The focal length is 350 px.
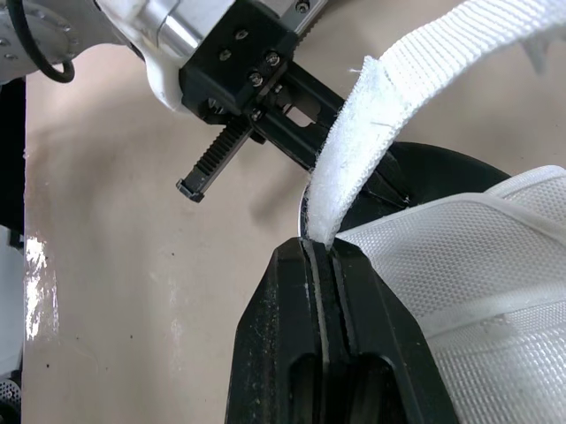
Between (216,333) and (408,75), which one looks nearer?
(408,75)

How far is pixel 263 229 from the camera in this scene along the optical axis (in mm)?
192

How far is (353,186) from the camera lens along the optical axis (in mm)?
77

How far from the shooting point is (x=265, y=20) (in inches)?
4.95

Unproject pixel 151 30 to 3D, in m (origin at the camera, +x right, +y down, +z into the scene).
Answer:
(-0.048, -0.067, 0.124)

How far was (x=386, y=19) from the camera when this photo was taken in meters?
0.206

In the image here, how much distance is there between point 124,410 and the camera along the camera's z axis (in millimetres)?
182

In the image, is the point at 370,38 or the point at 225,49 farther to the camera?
the point at 370,38

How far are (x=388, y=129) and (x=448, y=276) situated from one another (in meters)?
0.057

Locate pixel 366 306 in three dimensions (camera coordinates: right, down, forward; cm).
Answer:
(1.5, 1.7, 6.4)

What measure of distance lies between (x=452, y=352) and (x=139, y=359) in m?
0.163

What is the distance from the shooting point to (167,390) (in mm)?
179

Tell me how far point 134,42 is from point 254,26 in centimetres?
4.7

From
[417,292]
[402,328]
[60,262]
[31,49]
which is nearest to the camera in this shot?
[402,328]

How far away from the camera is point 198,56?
0.407ft

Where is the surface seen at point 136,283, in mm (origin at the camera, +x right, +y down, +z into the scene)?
(-87, 40, 204)

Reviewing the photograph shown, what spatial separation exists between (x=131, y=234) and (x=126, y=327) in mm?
56

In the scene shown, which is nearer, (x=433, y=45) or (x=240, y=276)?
(x=433, y=45)

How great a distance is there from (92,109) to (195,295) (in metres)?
0.182

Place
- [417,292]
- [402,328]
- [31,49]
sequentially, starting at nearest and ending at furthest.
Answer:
1. [402,328]
2. [417,292]
3. [31,49]

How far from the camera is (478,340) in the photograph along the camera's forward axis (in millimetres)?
91

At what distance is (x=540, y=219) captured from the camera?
0.106 meters

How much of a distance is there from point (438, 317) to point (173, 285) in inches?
5.74
